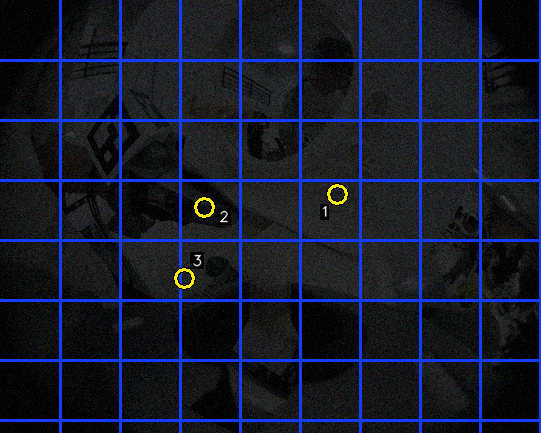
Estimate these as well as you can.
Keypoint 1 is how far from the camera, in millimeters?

313 millimeters

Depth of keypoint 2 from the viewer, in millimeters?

126 millimeters

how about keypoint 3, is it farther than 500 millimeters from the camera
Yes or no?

no

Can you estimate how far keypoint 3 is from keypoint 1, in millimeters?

420 millimeters

